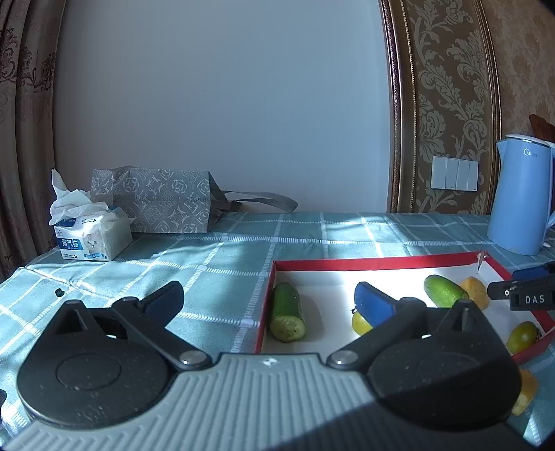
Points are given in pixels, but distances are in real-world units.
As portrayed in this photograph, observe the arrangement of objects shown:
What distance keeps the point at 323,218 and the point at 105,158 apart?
78.6 cm

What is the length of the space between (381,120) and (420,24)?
0.337m

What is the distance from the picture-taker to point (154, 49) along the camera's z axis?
25.76 inches

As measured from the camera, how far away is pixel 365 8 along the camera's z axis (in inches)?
20.73

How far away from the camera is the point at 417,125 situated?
569 millimetres

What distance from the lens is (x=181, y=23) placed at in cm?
61.8

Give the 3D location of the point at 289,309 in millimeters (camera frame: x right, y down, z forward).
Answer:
(19, 82, 226)

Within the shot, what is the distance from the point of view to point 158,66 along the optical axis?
0.674 m

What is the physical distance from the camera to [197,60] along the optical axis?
65.9 centimetres

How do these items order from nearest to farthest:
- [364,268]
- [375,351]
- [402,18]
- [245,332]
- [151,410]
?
[151,410] < [375,351] < [245,332] < [364,268] < [402,18]

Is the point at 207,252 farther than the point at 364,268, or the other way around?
the point at 207,252

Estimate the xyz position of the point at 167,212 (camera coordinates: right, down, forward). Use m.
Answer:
(-0.198, -0.015, 0.478)

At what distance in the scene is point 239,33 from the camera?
617mm

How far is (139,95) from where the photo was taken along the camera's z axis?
709 mm

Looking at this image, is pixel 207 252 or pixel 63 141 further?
pixel 63 141

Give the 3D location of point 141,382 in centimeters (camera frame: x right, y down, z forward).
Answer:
(-3.0, 3.8, 4.6)

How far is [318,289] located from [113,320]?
0.824ft

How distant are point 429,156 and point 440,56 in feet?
0.998

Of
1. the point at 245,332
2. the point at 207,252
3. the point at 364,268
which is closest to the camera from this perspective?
the point at 245,332

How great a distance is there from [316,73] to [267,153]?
269mm

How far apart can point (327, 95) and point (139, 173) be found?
0.515 metres

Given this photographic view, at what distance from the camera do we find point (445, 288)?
232 mm

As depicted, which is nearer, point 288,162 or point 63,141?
point 288,162
